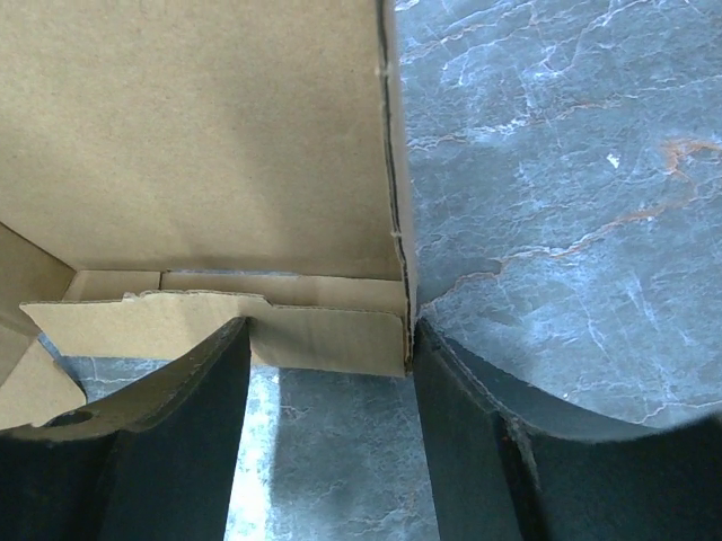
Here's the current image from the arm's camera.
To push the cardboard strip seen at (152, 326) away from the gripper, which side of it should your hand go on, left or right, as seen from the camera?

Right

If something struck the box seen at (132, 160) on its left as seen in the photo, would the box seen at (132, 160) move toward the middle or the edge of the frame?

The middle

